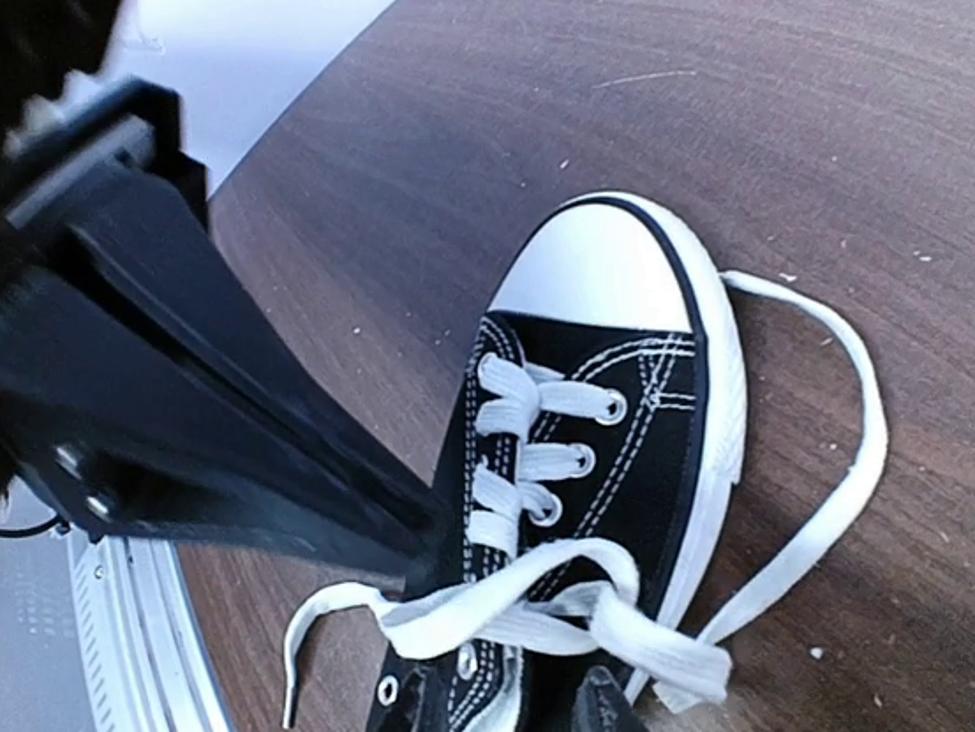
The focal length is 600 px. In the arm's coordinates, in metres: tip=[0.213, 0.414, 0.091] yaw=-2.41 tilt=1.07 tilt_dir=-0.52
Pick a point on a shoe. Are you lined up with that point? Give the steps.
Shoe: at (589, 461)
Going straight down, the gripper lands at: (650, 694)
Offset right in the picture ≈ -0.001 m
Offset up in the picture ≈ 0.062 m
Picture right, in the arm's axes = (cos(yaw), sin(yaw)) = (cos(-2.41), sin(-2.41)) = (-0.744, -0.668)
Picture up, in the arm's axes = (-sin(yaw), cos(yaw)) = (0.668, -0.744)
Move = offset right * picture right + offset up * picture up = -0.001 * (-0.744, -0.668) + 0.062 * (0.668, -0.744) = (0.042, -0.045) m
New position = tip + move = (0.213, 0.414) + (0.042, -0.045) = (0.255, 0.369) m
Length of the move = sqrt(0.042^2 + (-0.045)^2) = 0.062 m
Lined up (within 0.02 m)? 0.062 >= 0.02, so no
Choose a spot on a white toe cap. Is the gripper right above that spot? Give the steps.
White toe cap: at (593, 267)
Going straight down, the gripper lands at: (650, 694)
Offset right in the picture ≈ 0.011 m (measured in the arm's xy plane; from this camera angle, the point appears left of the landing spot)
Offset up in the picture ≈ 0.117 m
Picture right, in the arm's axes = (cos(yaw), sin(yaw)) = (cos(-2.41), sin(-2.41)) = (-0.744, -0.668)
Picture up, in the arm's axes = (-sin(yaw), cos(yaw)) = (0.668, -0.744)
Move = offset right * picture right + offset up * picture up = 0.011 * (-0.744, -0.668) + 0.117 * (0.668, -0.744) = (0.070, -0.094) m
New position = tip + move = (0.213, 0.414) + (0.070, -0.094) = (0.283, 0.320) m
Length of the move = sqrt(0.070^2 + (-0.094)^2) = 0.117 m
Lined up (within 0.02 m)? 0.117 >= 0.02, so no
